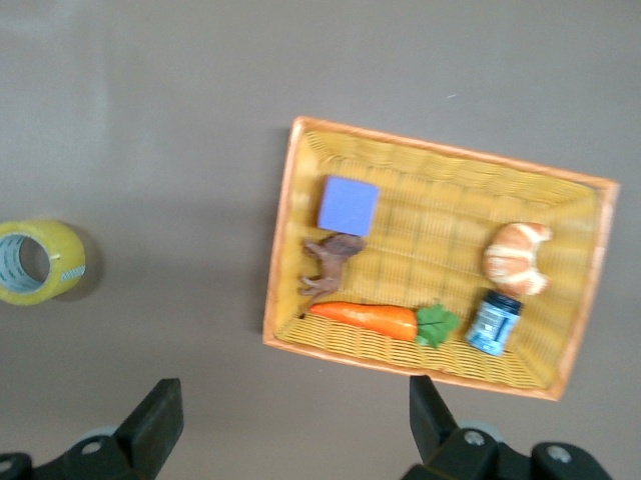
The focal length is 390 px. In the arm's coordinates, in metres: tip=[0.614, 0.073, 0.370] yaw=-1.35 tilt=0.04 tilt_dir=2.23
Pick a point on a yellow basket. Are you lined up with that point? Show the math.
Yellow basket: at (446, 199)
Going straight down, the gripper lands at: (320, 253)
Gap right in the picture ≈ 0.168 m
Gap up in the picture ≈ 0.067 m
Picture right, in the arm's axes = (cos(yaw), sin(yaw)) = (cos(-1.35), sin(-1.35)) = (0.219, -0.976)
Picture up, in the arm's axes = (-sin(yaw), cos(yaw)) = (0.976, 0.219)
Move = gap right * picture right + gap up * picture up = 0.168 * (0.219, -0.976) + 0.067 * (0.976, 0.219) = (0.102, -0.149) m
Target = tip + move = (0.614, 0.073) + (0.102, -0.149) = (0.716, -0.076) m
Distance to move = sqrt(0.102^2 + (-0.149)^2) = 0.181 m
Lined up (within 0.02 m)? 0.181 >= 0.02, so no
